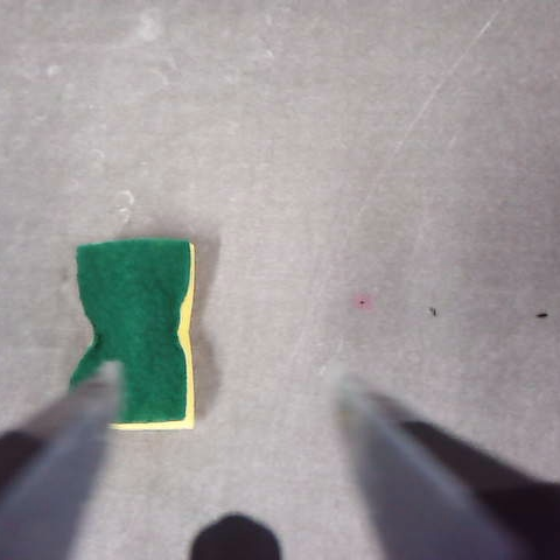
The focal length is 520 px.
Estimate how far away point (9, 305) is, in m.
0.339
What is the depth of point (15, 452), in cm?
8.7
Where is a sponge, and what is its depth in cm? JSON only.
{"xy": [137, 282], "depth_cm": 28.8}
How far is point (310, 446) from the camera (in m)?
0.282
